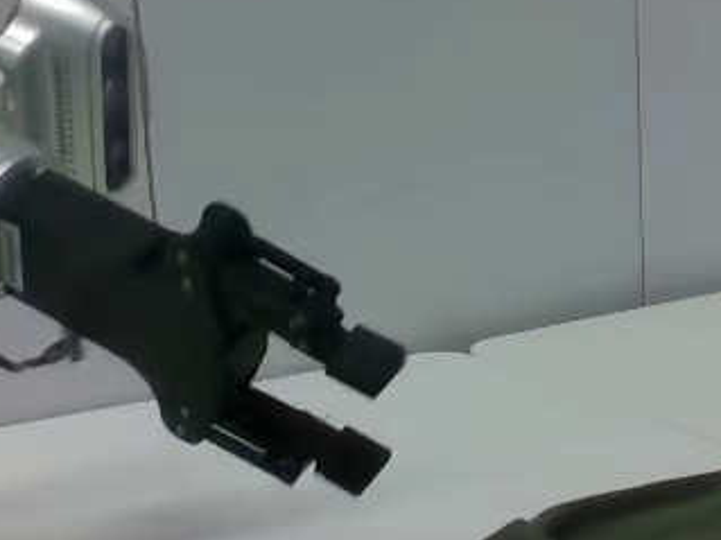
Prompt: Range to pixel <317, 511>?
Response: around 673 millimetres

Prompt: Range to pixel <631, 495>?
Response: around 641 millimetres

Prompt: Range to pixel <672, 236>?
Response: around 1077 millimetres

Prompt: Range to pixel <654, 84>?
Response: around 1045 millimetres

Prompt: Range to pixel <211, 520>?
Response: around 669 millimetres

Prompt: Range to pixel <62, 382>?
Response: around 874 millimetres

